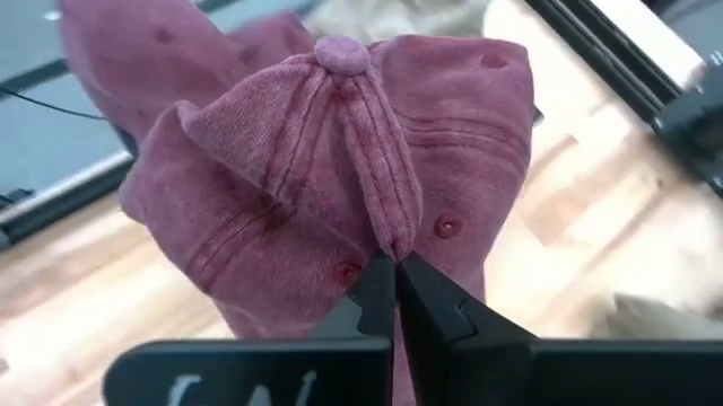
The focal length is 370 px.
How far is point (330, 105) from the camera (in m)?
0.107
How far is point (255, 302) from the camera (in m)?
0.120
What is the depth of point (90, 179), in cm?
38.5
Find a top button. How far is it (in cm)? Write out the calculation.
Position in the image: (341, 54)
Edges: (315, 55), (369, 55)
Size in the image = 369 - 315 = 54 px
True size ≈ 1.6 cm
Depth = focal length · true size / size in the image = 370 · 1.6 / 54 = 11.0 cm
